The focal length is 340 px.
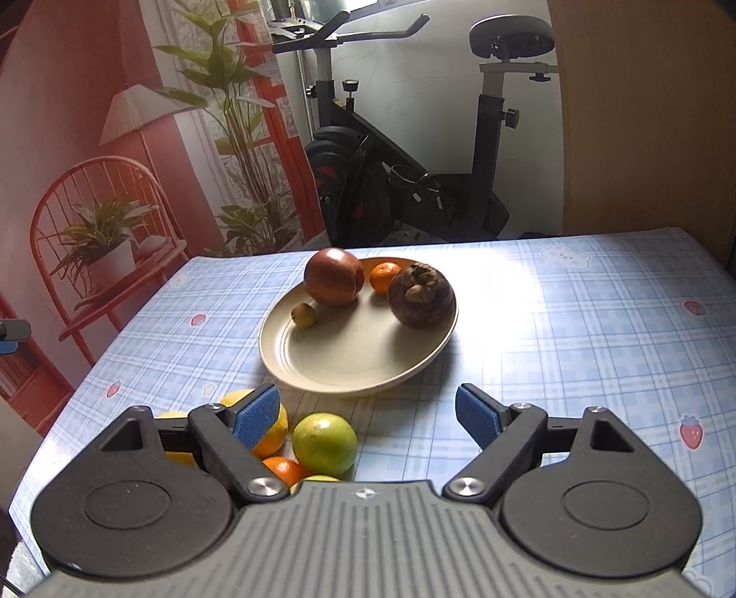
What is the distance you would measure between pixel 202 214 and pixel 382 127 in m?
0.75

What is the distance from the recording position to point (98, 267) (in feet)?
2.19

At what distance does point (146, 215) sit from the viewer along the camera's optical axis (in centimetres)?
73.5

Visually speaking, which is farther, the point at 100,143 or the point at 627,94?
the point at 100,143

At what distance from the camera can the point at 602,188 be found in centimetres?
40.4

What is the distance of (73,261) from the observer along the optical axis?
60.8 cm

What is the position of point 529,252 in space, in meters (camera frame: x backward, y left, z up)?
(-0.375, -0.195, 0.062)

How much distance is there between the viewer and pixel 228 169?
0.87 metres

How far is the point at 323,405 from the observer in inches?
10.66

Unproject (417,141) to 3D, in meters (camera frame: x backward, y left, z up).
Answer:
(-1.171, -0.196, 0.599)

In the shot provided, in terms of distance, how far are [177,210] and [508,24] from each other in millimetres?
892

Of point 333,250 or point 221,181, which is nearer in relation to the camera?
point 333,250

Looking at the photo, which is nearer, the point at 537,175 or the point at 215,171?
the point at 215,171

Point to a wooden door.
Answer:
(644, 115)

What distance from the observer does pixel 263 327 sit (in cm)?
32.4

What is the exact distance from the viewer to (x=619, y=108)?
31.7cm

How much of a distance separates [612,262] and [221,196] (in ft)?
3.02

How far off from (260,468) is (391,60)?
1.30m
